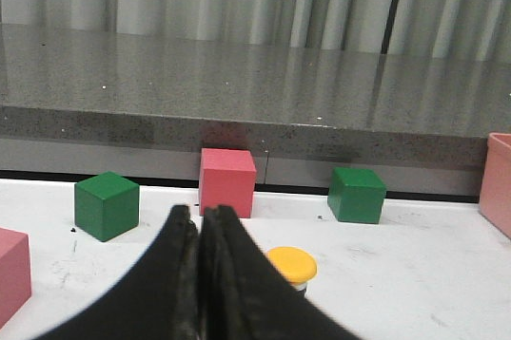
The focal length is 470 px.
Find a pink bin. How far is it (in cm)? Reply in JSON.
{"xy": [495, 197], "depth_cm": 55.7}
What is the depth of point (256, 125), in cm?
56.8
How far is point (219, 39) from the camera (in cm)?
118.5
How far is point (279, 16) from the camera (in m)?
1.170
